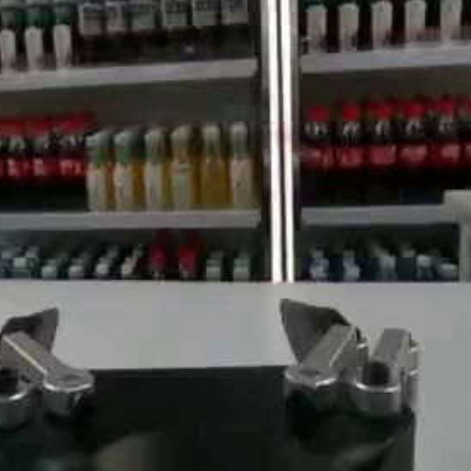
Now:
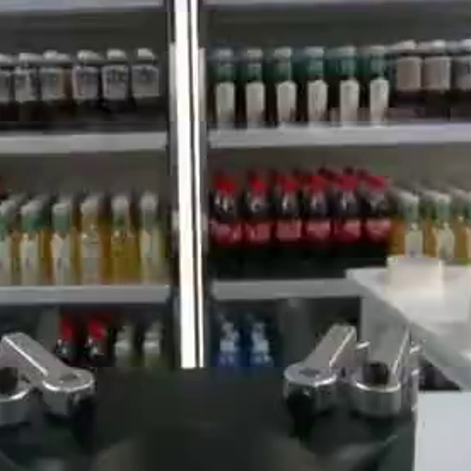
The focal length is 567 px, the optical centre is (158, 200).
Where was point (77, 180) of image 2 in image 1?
[169, 110]
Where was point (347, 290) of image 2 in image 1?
[442, 217]
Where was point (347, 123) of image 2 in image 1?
[448, 42]
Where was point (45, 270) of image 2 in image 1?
[138, 197]
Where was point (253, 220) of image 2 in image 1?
[345, 146]
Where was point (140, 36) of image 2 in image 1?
out of view
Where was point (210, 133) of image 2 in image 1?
[301, 59]
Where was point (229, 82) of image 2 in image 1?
[321, 4]
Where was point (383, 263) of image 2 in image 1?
out of view
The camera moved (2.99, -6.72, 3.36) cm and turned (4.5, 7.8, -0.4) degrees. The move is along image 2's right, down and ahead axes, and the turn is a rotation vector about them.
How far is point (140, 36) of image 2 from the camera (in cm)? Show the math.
Same point in image 1: out of view, so can't triangulate
Estimated depth ≈ 157.0 cm
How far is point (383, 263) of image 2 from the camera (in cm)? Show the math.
Same point in image 1: out of view, so can't triangulate
Estimated depth ≈ 134.3 cm
